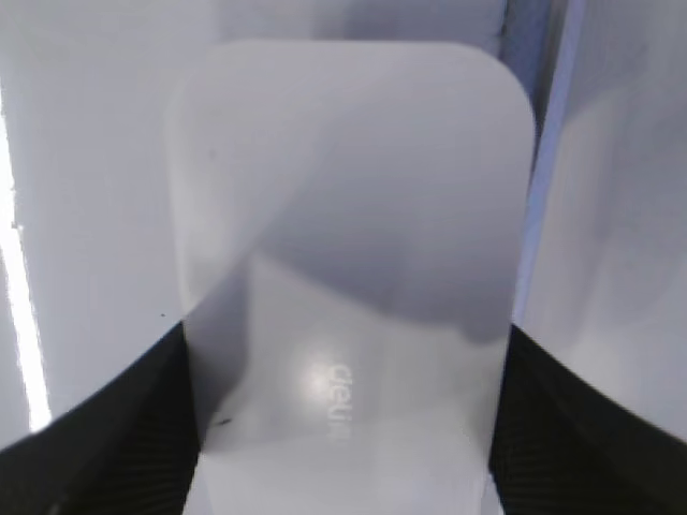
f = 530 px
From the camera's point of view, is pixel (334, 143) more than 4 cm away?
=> Yes.
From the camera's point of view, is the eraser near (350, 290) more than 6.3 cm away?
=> Yes.
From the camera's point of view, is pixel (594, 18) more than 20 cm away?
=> No.
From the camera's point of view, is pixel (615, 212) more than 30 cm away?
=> No.
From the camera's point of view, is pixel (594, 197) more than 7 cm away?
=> Yes.
